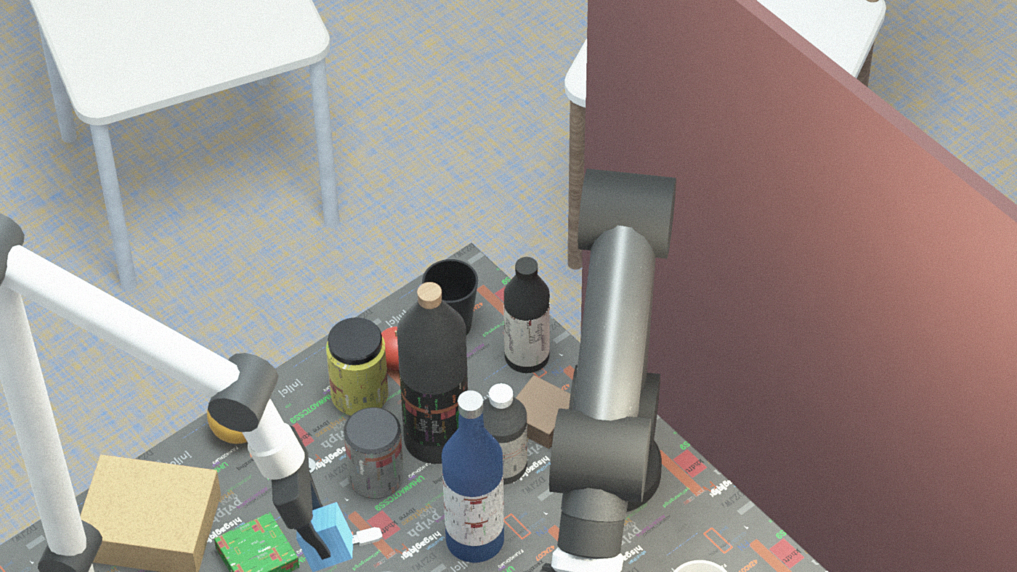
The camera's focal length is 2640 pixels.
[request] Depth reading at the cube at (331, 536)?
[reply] 296 centimetres
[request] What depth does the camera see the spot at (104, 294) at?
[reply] 279 centimetres
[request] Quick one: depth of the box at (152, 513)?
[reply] 339 centimetres
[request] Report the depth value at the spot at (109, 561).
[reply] 340 centimetres
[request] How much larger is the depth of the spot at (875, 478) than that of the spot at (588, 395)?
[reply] 55 centimetres
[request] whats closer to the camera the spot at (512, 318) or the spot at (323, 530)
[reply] the spot at (323, 530)
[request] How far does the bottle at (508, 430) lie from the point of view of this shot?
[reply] 339 centimetres
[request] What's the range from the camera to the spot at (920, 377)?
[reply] 340 centimetres
